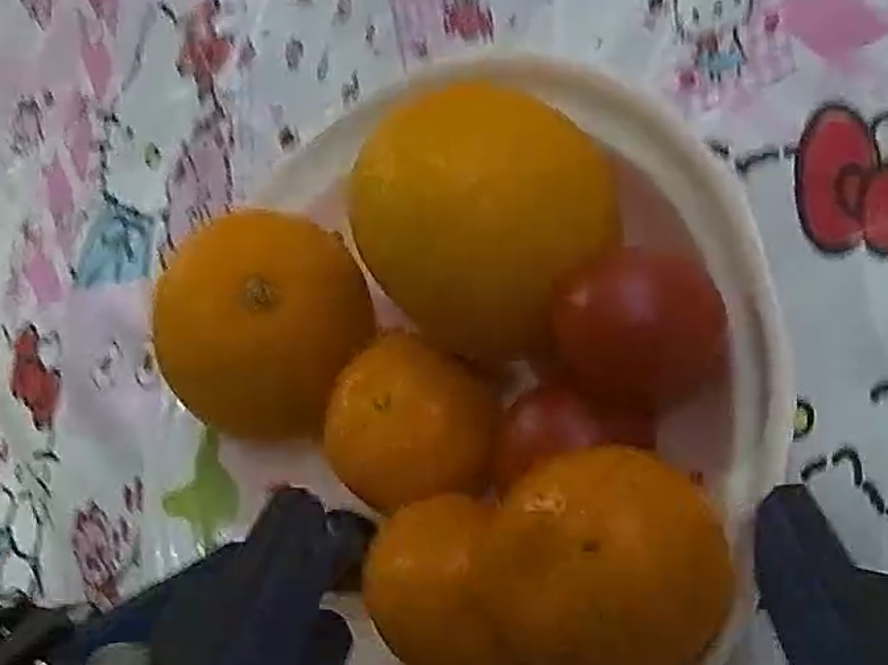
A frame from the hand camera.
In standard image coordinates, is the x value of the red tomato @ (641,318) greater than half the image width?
yes
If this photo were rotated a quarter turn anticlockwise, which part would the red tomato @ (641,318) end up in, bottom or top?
top
